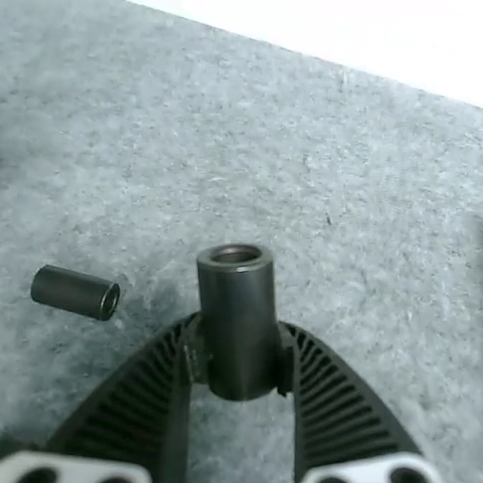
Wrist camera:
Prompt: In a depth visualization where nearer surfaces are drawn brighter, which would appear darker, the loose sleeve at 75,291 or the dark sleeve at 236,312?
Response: the loose sleeve

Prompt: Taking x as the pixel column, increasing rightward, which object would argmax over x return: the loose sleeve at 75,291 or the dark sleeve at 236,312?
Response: the dark sleeve

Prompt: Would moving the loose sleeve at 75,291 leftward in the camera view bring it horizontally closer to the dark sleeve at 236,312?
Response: no

